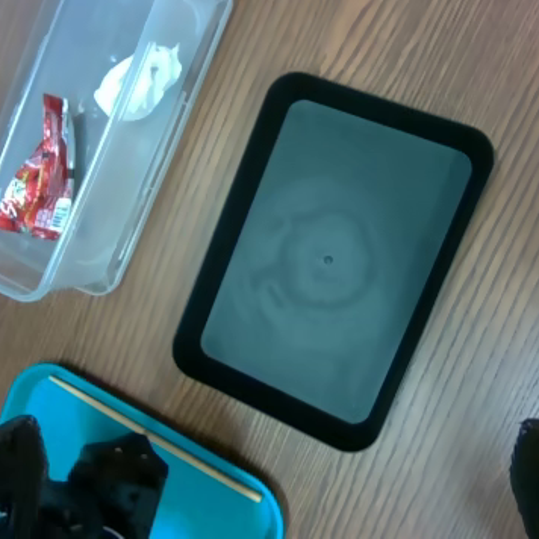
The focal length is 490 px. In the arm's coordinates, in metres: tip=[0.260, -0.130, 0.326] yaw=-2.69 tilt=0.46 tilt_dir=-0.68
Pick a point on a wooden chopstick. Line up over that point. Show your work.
Wooden chopstick: pixel (244, 491)
Spot straight below the gripper: (359, 300)
Gap right in the image ≈ -0.102 m
Gap up in the image ≈ -0.175 m
Image right, in the arm's axes = (cos(yaw), sin(yaw)) = (cos(-2.69), sin(-2.69)) = (-0.900, -0.436)
Image up, in the arm's axes = (-sin(yaw), cos(yaw)) = (0.436, -0.900)
Move = gap right × image right + gap up × image up = -0.102 × (-0.900, -0.436) + (-0.175) × (0.436, -0.900) = (0.015, 0.202) m
Target = tip + move = (0.260, -0.130) + (0.015, 0.202) = (0.275, 0.072) m
Length of the move = √(0.015² + 0.202²) = 0.203 m
Lined up to begin with (within 0.02 m)? 0.203 ≥ 0.02, so no
